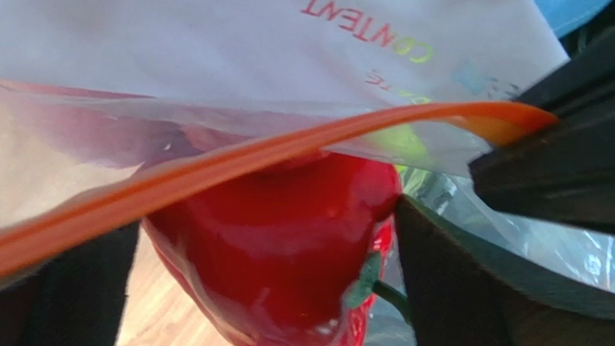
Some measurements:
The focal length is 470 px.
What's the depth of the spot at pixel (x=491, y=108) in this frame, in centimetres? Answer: 6.6
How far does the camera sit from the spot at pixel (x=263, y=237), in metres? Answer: 0.124
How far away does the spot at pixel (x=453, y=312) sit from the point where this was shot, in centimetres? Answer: 10.7
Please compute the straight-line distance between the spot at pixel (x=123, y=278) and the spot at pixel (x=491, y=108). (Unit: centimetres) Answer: 10.8
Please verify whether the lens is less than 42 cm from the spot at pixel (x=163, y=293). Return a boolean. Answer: true
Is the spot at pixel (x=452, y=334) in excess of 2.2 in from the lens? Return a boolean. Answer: true
